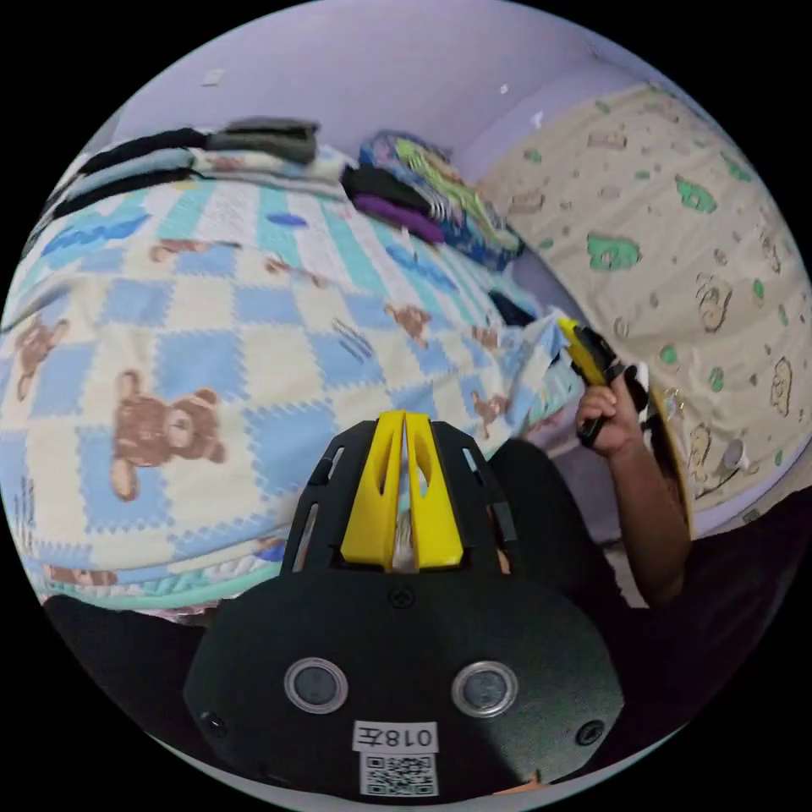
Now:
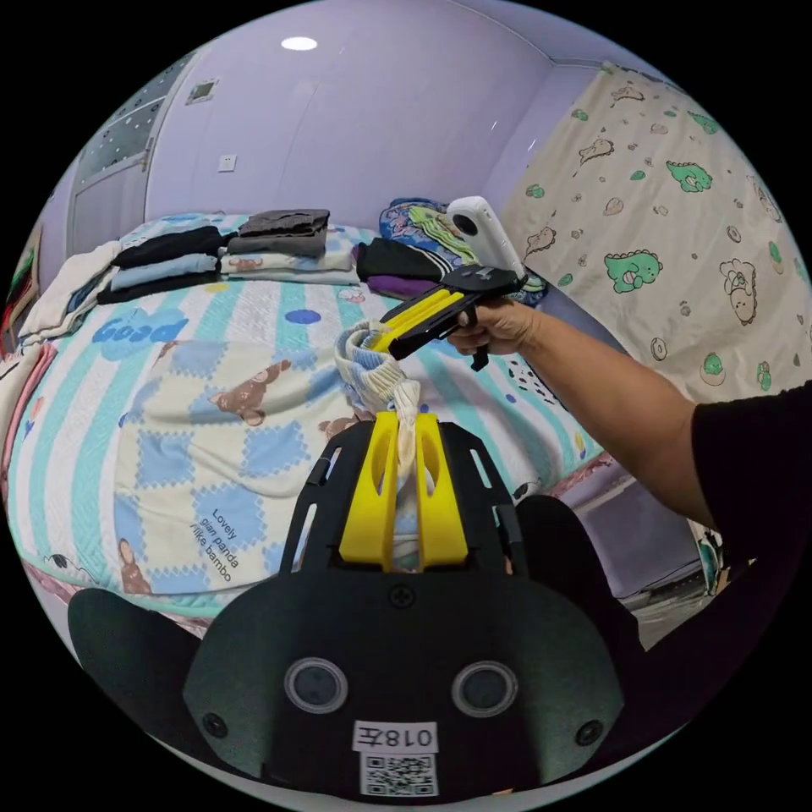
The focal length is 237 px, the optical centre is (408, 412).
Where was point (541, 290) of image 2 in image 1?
[517, 248]
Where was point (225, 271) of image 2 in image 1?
[199, 170]
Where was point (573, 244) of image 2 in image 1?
[559, 214]
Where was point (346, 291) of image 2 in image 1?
[331, 205]
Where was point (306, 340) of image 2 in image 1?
[292, 242]
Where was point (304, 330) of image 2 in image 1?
[288, 232]
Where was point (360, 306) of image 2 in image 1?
[347, 222]
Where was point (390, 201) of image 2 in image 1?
[376, 132]
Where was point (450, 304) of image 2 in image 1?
moved
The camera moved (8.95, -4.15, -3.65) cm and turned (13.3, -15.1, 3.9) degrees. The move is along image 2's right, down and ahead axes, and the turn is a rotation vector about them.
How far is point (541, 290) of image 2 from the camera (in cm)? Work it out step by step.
Same point in image 1: (517, 248)
Lens distortion: too large to triangulate
Depth ≈ 107.5 cm
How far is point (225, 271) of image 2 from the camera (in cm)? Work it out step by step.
Same point in image 1: (199, 170)
Lens distortion: too large to triangulate
Depth ≈ 44.3 cm
